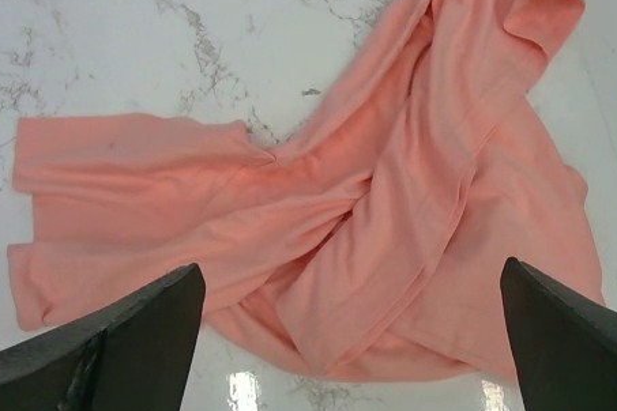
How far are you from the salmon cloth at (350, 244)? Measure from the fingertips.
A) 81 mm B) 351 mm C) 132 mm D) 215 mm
D)

